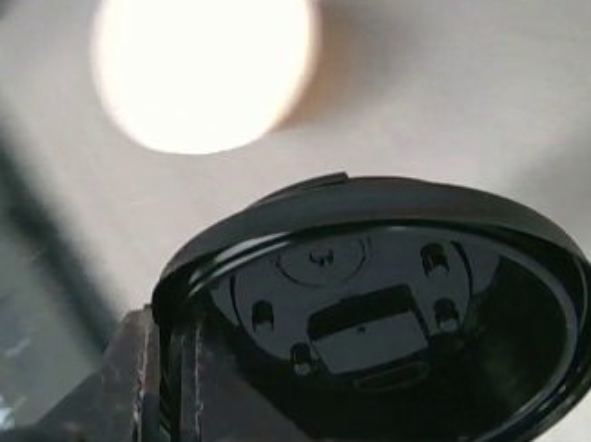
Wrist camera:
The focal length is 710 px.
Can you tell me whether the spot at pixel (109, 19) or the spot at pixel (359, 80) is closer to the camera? spot at pixel (109, 19)
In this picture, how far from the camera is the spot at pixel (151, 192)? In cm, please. 42.5
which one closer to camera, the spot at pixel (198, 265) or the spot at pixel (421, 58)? spot at pixel (198, 265)
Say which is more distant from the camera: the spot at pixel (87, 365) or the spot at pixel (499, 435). spot at pixel (87, 365)
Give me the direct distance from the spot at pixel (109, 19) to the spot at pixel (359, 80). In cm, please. 12.8
